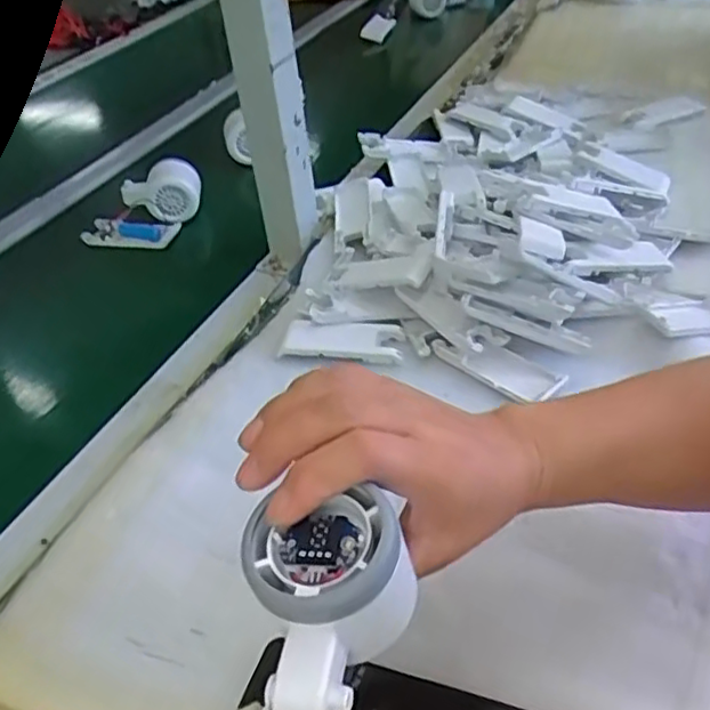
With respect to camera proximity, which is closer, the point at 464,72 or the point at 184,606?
the point at 184,606

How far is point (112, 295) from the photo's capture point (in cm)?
75.1

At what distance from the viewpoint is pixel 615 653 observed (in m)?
0.38

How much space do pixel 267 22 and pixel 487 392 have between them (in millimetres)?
343

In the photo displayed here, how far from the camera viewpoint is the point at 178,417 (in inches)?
21.21

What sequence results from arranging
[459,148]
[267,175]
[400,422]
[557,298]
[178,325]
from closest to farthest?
[400,422] < [557,298] < [267,175] < [178,325] < [459,148]

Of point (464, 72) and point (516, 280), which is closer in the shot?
point (516, 280)

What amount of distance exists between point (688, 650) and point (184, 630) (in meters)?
0.28

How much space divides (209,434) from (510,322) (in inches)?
9.84

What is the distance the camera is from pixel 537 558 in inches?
16.70

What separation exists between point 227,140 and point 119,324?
29.3cm

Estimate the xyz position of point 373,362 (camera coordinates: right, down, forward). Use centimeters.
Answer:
(1.5, 0.6, 57.5)

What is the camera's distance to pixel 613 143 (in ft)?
2.64

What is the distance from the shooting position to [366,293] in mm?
613

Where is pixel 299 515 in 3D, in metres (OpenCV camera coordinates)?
(-0.020, 0.059, 0.262)

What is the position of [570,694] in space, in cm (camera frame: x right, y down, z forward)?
(11.1, 17.6, 36.8)

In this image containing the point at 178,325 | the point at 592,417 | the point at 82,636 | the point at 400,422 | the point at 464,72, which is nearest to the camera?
the point at 400,422

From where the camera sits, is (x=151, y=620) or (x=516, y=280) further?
(x=516, y=280)

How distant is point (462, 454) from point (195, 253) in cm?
56.7

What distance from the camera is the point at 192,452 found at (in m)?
0.51

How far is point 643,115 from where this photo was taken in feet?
2.81

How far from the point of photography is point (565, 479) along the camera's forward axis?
13.19 inches

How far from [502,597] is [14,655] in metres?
0.28
